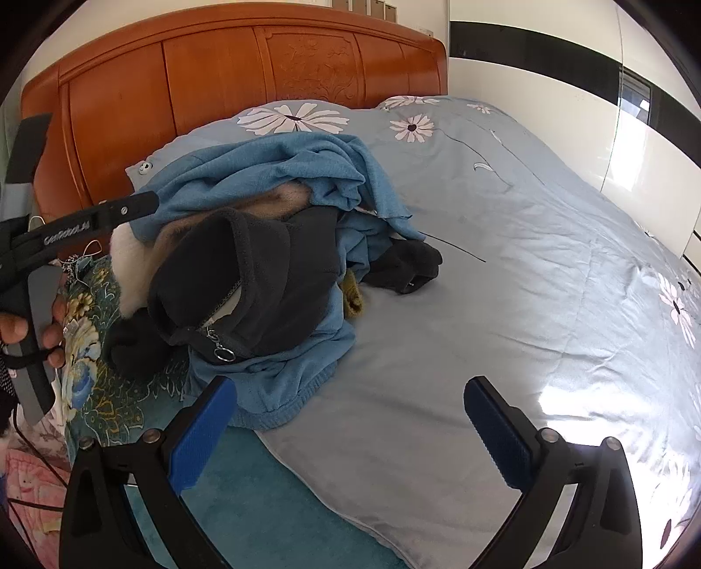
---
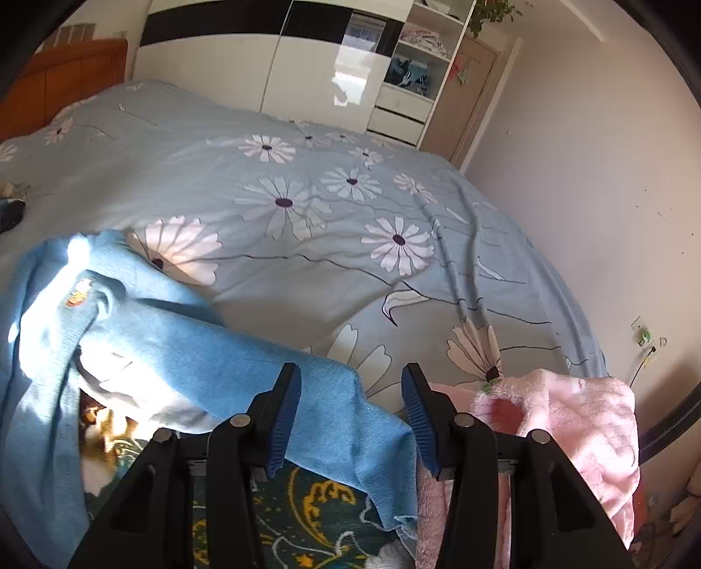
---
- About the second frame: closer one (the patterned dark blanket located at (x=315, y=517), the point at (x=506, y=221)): patterned dark blanket located at (x=315, y=517)
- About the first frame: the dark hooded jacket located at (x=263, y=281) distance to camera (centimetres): 17.8
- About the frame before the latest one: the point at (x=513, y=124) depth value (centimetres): 79.8
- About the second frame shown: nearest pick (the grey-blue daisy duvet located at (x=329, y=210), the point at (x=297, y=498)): point at (x=297, y=498)
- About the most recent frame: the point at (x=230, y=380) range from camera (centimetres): 17.7
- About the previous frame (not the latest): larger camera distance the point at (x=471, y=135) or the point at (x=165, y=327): point at (x=471, y=135)
